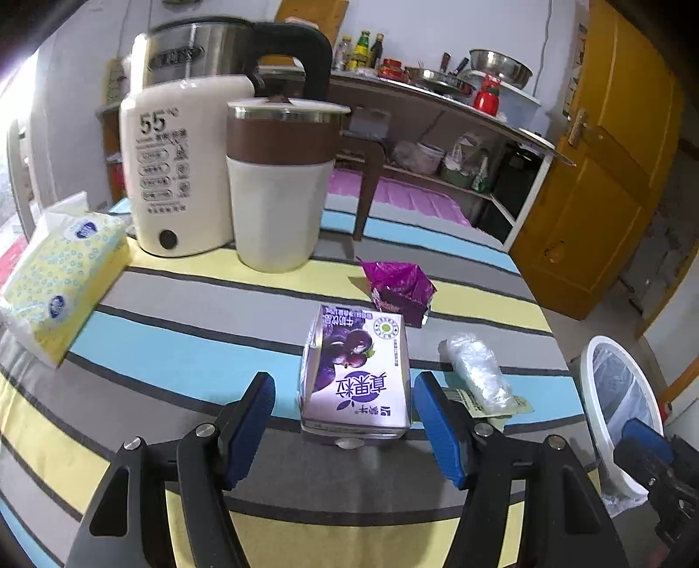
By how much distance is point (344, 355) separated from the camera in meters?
0.133

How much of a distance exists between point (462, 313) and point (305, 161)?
18.2cm

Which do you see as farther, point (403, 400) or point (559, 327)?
point (559, 327)

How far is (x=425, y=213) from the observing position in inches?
32.99

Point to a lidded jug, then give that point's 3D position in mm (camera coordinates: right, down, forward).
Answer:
(280, 184), at (-44, -81, 162)

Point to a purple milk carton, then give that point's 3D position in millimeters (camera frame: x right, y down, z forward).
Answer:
(356,376), at (5, 34, 126)

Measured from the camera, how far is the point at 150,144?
0.137 meters

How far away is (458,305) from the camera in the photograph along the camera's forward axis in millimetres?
235

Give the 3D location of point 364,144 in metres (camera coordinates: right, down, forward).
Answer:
(0.013, -0.116, 0.168)

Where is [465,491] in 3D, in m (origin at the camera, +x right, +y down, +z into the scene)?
(0.070, 0.110, 0.119)

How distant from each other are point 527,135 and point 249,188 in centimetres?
88.3

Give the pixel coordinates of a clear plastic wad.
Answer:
[479,372]

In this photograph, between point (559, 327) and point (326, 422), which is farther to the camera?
point (559, 327)

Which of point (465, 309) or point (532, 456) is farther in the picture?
point (465, 309)

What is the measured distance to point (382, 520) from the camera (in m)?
0.105

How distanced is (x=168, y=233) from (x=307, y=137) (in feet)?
0.487

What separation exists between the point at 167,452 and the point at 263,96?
25.9 centimetres

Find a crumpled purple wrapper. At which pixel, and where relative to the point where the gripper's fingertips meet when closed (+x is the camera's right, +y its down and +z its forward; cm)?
(400, 284), offset (3.8, -4.9, 5.4)

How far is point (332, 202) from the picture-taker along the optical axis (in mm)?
332

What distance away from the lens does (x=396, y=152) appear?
3.154 ft

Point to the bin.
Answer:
(594, 385)

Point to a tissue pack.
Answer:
(57, 280)

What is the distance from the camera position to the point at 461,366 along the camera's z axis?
0.158 meters
